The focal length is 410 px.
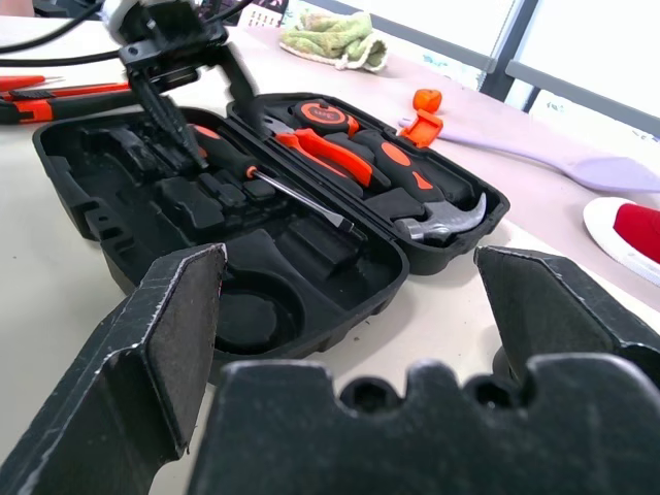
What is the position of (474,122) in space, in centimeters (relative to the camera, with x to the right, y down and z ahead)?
(19.9, -16.3, 53.7)

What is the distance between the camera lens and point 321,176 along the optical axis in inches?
11.57

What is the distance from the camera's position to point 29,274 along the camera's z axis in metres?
0.20

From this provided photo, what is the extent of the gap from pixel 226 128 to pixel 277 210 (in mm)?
109

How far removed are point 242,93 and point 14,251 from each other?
0.20 metres

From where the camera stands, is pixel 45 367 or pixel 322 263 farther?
pixel 322 263

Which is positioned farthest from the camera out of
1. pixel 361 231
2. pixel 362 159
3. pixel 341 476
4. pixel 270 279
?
pixel 362 159

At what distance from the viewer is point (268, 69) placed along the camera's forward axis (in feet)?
1.83

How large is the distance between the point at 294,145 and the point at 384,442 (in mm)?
303

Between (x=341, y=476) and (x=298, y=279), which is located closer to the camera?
(x=341, y=476)

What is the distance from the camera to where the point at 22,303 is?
0.618 feet

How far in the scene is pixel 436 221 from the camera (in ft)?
0.92

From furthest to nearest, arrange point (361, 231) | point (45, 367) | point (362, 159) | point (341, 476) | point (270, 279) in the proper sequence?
point (362, 159)
point (361, 231)
point (270, 279)
point (45, 367)
point (341, 476)

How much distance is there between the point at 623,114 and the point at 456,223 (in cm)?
65.2

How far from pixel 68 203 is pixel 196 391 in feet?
0.61

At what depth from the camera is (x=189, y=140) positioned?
0.963ft

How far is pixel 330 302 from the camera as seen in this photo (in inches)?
8.14

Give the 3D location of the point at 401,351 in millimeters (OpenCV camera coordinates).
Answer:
(39, 54, 207)

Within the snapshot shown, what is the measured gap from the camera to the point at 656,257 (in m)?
0.32

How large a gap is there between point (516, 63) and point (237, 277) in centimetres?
79.8

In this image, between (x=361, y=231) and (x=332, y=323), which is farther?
(x=361, y=231)

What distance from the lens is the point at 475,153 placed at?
0.46 meters

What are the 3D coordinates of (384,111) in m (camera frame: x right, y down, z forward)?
(0.074, -0.166, 0.506)
